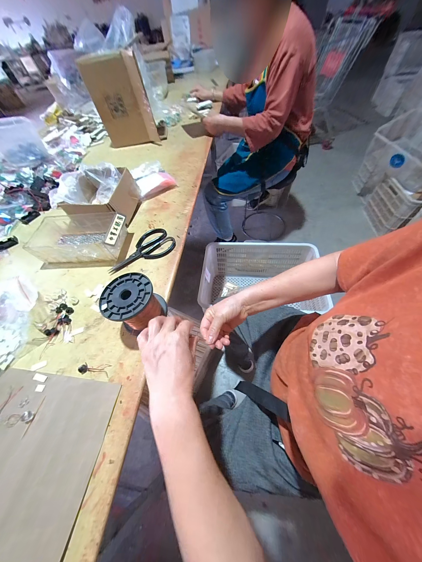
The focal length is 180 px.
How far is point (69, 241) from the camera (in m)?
0.48
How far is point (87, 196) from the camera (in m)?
0.53
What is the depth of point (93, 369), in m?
0.34
